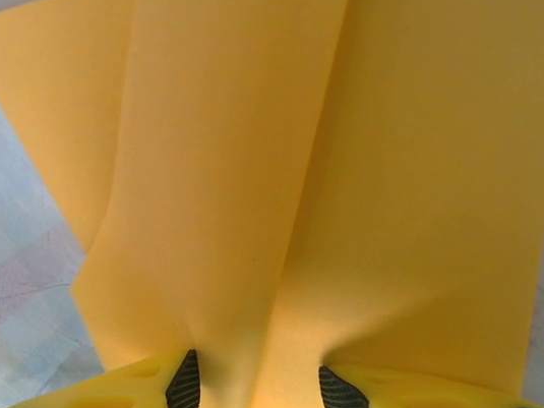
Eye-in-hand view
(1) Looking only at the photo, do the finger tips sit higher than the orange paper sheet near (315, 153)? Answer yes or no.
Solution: no
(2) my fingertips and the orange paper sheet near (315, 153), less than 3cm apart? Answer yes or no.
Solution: no
